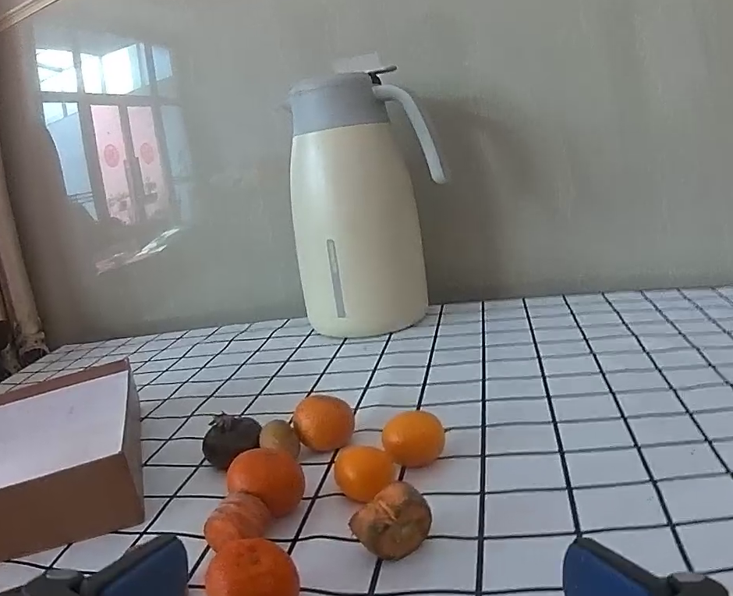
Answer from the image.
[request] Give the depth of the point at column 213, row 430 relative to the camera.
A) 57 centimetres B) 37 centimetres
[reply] B
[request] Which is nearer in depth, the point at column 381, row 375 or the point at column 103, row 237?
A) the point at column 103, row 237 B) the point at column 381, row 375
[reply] B
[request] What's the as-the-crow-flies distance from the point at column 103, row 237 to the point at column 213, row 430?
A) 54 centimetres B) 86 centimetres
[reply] A
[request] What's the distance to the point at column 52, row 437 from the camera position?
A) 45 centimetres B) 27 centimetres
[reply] A
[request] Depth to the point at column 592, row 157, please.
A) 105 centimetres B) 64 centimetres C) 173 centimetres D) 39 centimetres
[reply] B
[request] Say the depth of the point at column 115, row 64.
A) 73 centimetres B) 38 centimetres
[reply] A
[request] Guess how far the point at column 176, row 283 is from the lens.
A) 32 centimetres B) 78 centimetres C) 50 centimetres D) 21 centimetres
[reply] B
